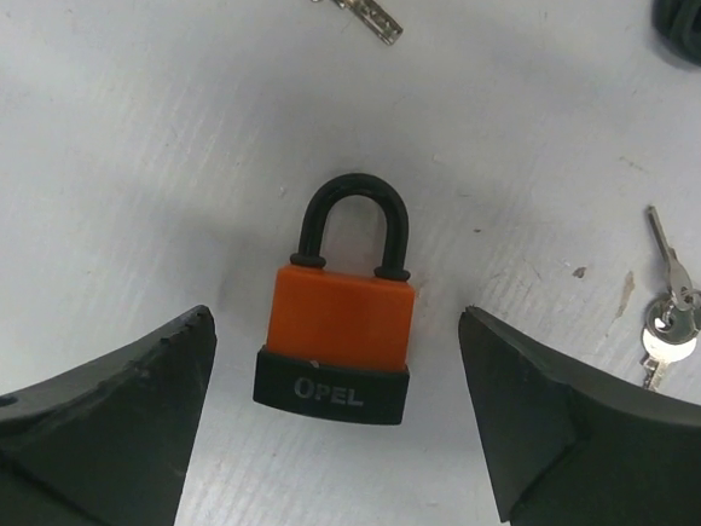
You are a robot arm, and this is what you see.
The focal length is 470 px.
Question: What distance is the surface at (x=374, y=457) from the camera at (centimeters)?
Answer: 16.3 centimeters

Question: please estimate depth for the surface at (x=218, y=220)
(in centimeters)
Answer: 15.3 centimeters

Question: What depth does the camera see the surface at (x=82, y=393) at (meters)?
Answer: 0.078 meters

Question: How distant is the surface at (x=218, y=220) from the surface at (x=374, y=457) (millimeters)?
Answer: 97 millimeters

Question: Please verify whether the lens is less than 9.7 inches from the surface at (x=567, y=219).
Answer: yes

